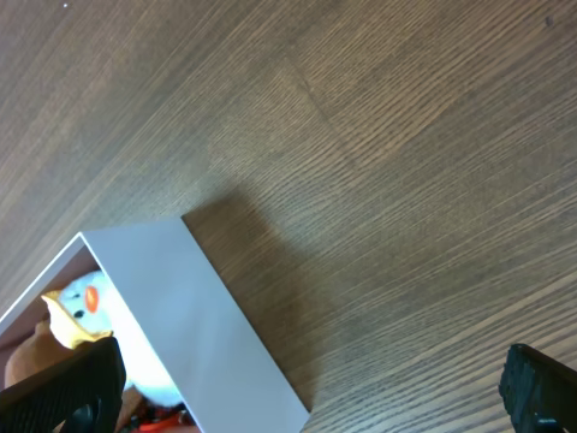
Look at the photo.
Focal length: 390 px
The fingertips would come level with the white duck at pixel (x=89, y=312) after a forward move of 5.8 inches.
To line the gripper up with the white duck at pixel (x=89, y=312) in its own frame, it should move 6.5 inches left and 4.1 inches down.
